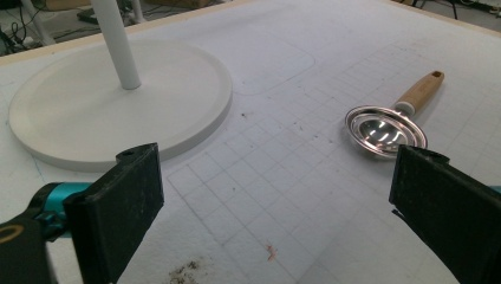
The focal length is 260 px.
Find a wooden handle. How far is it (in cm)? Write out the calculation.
Position in the image: (421, 90)
Endpoints: (412, 85), (428, 101)
Size in pixels = sqrt((428 - 412)**2 + (101 - 85)**2) = 23 px
Physical size ~ 2.4 cm
Distance = focal length * physical size / size in pixels = 260 * 2.4 / 23 = 27.1 cm
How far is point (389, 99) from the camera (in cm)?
29.3
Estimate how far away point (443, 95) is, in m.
0.31
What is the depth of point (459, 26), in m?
0.47
